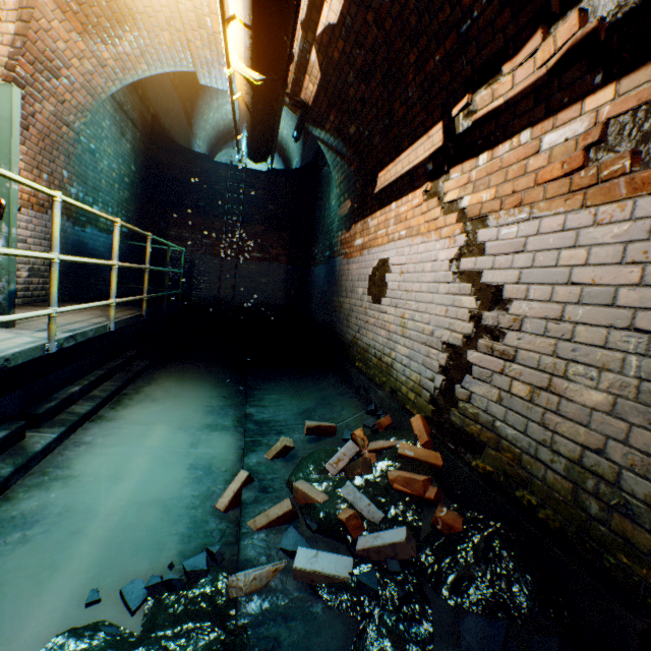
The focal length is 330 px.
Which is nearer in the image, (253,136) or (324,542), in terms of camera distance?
(324,542)

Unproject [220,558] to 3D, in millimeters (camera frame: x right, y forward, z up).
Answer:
(-617, 1907, -1368)

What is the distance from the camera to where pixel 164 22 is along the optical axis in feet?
13.5

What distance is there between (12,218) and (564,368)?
4.36 metres

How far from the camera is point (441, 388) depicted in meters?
2.56

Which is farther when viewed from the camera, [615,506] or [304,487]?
[304,487]

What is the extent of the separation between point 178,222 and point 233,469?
8.53 metres

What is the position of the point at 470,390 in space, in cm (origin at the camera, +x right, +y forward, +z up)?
(99, 222, -44)

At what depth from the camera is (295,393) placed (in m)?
4.71

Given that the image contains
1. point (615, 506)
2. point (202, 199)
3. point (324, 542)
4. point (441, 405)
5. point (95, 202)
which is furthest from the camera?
point (202, 199)

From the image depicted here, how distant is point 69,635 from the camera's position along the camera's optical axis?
1.49m

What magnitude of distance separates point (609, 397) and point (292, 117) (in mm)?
16463

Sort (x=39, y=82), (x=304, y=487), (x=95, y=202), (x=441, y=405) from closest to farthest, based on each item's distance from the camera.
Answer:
(x=304, y=487) < (x=441, y=405) < (x=39, y=82) < (x=95, y=202)

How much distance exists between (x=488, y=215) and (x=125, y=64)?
5440 mm

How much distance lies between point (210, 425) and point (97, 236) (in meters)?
4.99

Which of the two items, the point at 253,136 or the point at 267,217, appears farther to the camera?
the point at 267,217

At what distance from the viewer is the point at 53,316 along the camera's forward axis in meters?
2.78

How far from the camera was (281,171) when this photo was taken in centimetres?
990

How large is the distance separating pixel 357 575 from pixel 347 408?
7.15 ft

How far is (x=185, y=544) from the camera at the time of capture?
210 cm

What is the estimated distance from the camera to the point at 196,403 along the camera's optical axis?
4.38 m

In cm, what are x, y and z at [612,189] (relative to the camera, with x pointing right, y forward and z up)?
(127, 144, 60)

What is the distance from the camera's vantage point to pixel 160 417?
3826mm
